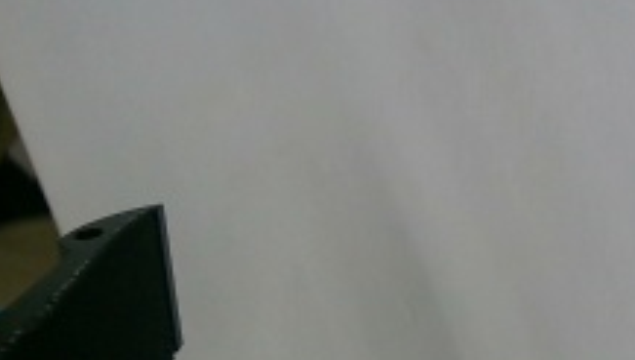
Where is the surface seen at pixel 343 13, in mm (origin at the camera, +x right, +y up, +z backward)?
(11, 67, -259)

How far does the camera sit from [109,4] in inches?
10.66

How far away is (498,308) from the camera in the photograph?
0.230 metres

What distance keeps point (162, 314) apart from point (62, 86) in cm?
19.1

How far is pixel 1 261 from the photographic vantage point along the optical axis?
412 millimetres

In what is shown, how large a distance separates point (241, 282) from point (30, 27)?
0.441ft

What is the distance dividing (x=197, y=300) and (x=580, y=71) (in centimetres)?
17.3

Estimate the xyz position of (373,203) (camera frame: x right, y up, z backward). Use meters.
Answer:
(0.022, -0.009, -0.243)

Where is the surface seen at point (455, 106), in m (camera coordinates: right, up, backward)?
(0.054, 0.029, -0.246)

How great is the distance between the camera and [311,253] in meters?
0.242

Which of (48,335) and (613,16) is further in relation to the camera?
(613,16)

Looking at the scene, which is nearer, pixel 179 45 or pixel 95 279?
pixel 95 279

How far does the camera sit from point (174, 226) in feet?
0.818

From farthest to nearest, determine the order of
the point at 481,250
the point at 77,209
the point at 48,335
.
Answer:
the point at 77,209, the point at 481,250, the point at 48,335

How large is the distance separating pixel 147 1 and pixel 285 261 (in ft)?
0.394

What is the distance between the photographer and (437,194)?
0.240 meters

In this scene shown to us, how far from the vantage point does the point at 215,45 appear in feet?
0.860

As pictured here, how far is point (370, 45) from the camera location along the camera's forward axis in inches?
10.03

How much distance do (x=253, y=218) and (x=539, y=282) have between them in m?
0.111

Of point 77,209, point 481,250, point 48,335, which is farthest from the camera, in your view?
point 77,209

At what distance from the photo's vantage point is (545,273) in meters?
0.230

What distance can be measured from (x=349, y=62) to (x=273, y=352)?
0.115 metres
